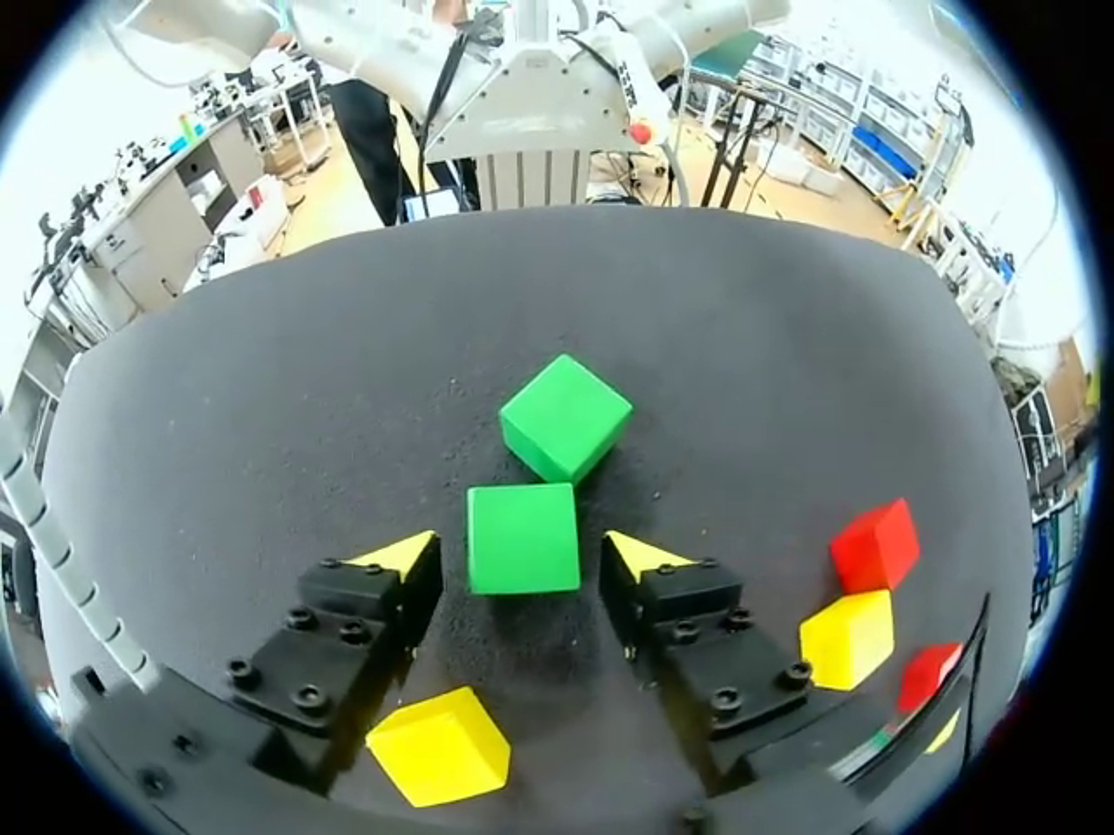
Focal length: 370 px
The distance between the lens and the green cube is 9 cm.
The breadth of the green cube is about 3 cm.
